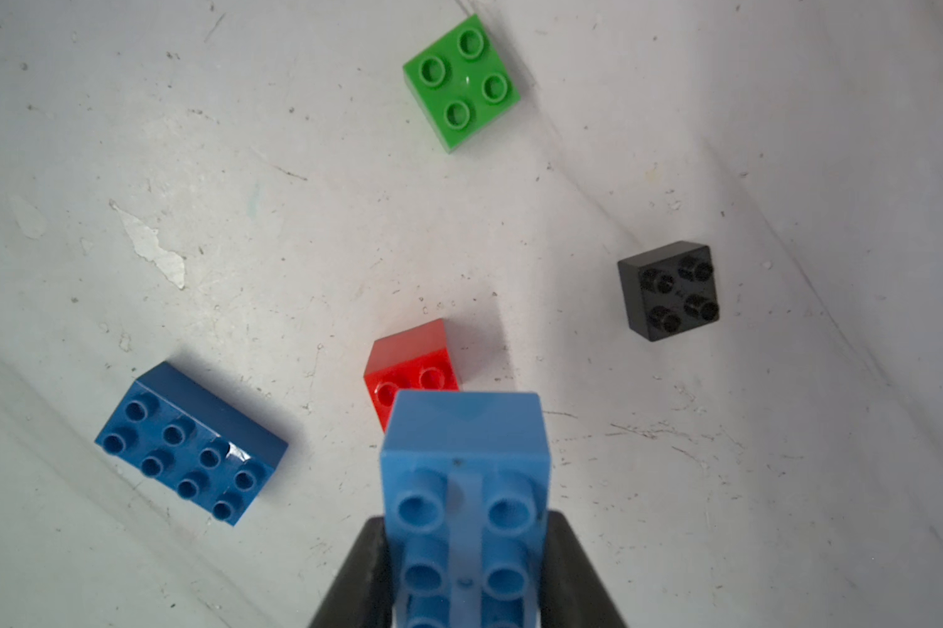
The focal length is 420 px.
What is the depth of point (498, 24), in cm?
16.8
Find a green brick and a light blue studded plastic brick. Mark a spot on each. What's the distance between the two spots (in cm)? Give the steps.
Green brick: at (456, 75), depth ≈ 15.3 cm
Light blue studded plastic brick: at (464, 457), depth ≈ 7.3 cm
Gap across the image ≈ 10.0 cm
Depth gap = 15.3 − 7.3 = 8.0 cm
Straight-line distance = √(gap across the image² + depth gap²) = √(10.0² + 8.0²) = 12.8 cm
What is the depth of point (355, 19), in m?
0.163
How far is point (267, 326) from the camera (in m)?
0.184
